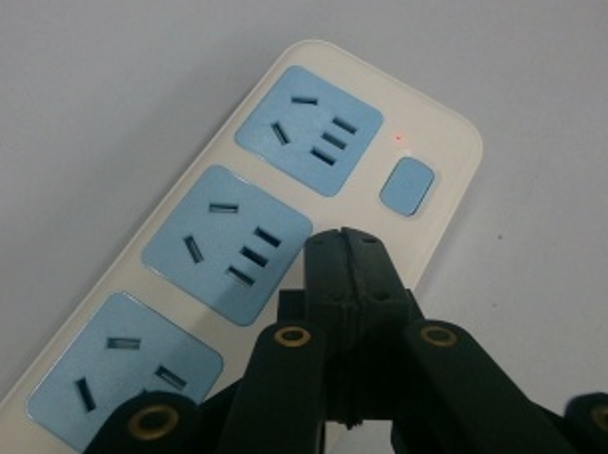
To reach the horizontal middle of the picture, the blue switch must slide left.
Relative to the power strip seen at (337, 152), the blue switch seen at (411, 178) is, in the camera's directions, 2 cm to the right, 1 cm down and 0 cm back.
